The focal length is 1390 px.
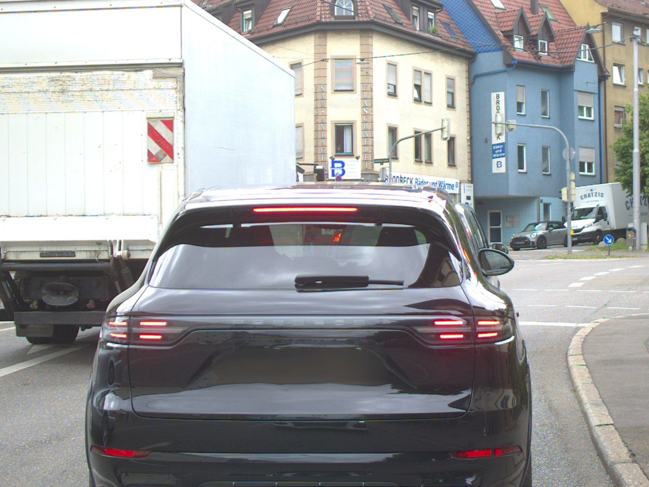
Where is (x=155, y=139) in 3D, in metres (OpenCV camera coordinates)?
(-1.57, -0.95, 12.92)

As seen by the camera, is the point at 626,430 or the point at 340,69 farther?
the point at 340,69

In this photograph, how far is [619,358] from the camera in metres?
13.3

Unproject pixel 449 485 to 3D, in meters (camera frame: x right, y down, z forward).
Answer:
(0.49, 0.95, 5.48)

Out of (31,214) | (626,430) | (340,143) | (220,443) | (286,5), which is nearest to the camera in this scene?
(220,443)

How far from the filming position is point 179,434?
19.0 feet

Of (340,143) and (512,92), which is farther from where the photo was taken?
(512,92)

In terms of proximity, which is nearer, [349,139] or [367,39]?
[367,39]

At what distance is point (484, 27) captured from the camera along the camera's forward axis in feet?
258

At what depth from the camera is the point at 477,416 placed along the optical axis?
5.45m

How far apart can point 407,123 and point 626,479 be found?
64120 mm

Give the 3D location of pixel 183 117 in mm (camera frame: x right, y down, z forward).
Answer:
(-1334, -1179, 13122)

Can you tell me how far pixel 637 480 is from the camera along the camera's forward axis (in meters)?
7.56

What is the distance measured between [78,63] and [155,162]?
121 centimetres

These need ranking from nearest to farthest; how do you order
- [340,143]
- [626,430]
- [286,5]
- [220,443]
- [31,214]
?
[220,443] < [626,430] < [31,214] < [340,143] < [286,5]

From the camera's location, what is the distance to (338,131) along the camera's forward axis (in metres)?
69.0

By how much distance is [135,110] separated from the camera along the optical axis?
521 inches

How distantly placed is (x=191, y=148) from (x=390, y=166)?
56754mm

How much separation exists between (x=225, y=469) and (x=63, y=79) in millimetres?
8361

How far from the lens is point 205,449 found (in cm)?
565

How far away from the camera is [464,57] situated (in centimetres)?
7699

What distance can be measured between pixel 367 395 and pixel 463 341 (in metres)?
0.45

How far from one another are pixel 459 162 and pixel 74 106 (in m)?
63.6
